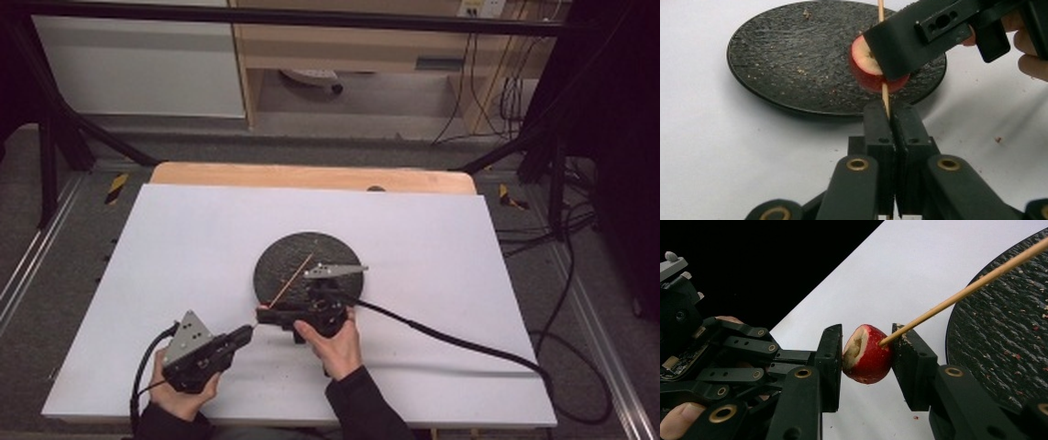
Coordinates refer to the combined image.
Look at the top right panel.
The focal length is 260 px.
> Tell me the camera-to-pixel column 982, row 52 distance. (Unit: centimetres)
15.6
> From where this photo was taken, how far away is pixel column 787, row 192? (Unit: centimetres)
16.6
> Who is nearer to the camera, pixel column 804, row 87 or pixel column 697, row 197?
pixel column 697, row 197
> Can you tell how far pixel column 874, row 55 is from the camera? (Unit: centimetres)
10.6
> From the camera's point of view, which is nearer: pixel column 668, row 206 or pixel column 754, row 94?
pixel column 668, row 206
